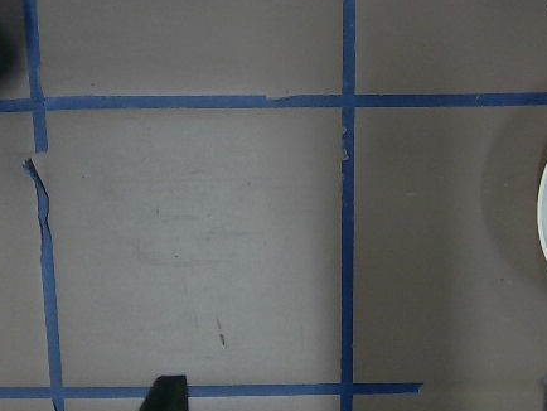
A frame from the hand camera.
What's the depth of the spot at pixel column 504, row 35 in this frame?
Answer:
~43.5 centimetres.
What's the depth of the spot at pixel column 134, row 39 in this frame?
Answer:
~45.2 centimetres.
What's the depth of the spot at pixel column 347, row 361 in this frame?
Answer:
~48.9 centimetres.
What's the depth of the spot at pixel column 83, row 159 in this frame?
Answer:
~47.1 centimetres.
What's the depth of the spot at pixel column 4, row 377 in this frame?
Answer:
~50.8 centimetres.
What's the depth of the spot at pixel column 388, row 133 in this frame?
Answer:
~45.4 centimetres.
